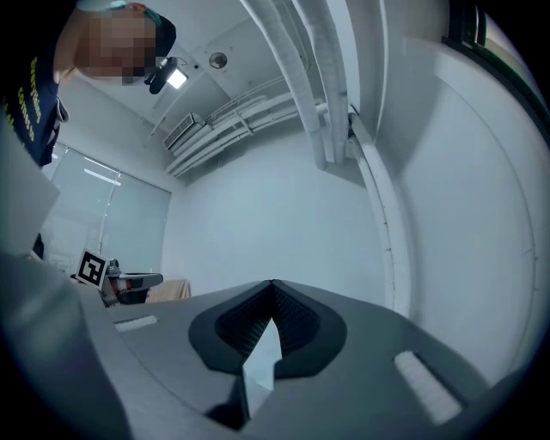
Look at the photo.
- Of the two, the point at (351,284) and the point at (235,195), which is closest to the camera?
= point at (351,284)
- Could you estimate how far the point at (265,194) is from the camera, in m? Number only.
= 1.55
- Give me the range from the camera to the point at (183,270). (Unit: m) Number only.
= 1.92
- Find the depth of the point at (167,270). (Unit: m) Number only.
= 1.90
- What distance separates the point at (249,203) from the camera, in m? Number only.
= 1.62
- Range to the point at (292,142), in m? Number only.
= 1.58
